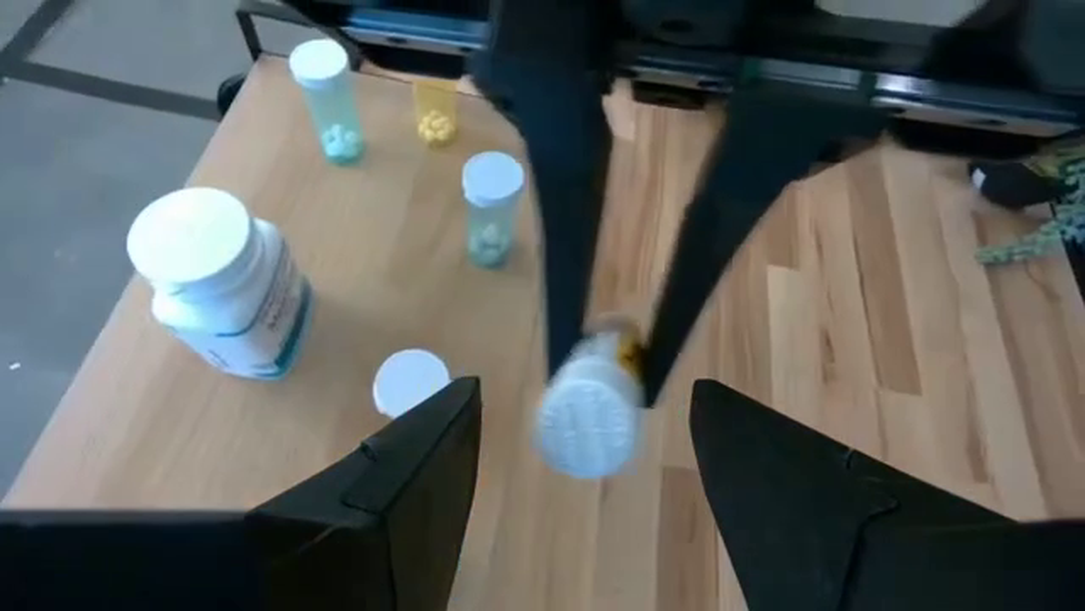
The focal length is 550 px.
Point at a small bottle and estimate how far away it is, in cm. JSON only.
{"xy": [209, 253], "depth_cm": 18.6}
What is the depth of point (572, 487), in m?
0.39
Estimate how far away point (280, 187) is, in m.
0.30
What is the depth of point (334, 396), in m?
0.25
